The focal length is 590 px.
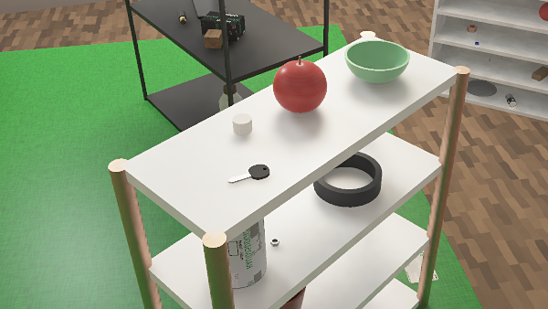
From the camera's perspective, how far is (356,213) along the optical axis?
2.503 feet

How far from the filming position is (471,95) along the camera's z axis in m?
2.666

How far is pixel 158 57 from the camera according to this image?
1793mm

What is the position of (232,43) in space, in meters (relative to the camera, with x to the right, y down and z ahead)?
(-0.088, -0.236, 1.252)

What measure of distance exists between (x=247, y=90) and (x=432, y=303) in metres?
0.799

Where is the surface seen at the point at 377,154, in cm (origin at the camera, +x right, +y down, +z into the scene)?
(15.2, -0.1, 86.1)

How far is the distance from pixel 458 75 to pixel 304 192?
254mm

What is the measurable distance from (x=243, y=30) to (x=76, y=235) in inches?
21.49

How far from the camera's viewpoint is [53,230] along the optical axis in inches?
47.78

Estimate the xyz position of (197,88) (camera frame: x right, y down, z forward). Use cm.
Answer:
(-20.7, -18.1, 161.8)

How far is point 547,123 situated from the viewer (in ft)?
8.189

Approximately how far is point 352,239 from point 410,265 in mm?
417

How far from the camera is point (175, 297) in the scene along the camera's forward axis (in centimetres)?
67.7

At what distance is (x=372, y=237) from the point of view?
934 millimetres

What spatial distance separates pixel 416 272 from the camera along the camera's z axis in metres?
1.085

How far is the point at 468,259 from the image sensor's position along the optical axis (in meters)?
1.910
